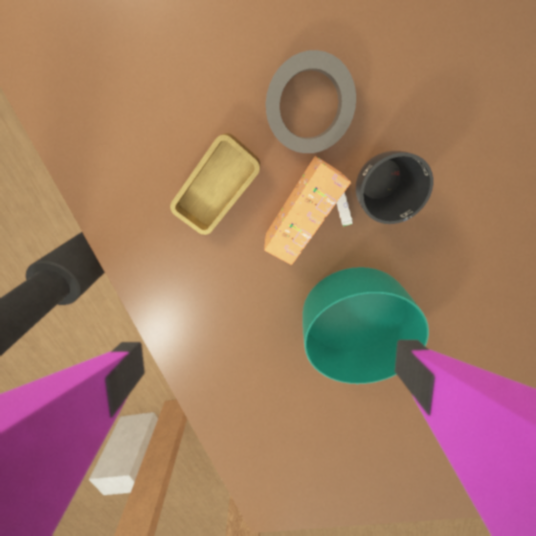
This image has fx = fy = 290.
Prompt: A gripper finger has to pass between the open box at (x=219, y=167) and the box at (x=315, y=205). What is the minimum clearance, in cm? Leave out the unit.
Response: 5.8

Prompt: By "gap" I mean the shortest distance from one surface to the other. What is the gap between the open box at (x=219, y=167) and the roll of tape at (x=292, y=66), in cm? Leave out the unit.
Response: 3.7

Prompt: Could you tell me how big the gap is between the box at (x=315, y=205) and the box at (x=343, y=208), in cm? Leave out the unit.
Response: 0.4

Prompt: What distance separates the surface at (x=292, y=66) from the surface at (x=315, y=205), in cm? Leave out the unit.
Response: 16.1

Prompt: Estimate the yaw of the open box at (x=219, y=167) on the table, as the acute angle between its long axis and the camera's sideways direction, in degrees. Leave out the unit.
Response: 50

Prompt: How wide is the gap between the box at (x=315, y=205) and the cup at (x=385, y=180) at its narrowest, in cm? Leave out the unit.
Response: 1.2

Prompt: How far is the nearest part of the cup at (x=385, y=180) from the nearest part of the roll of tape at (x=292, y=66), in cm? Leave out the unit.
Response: 4.6

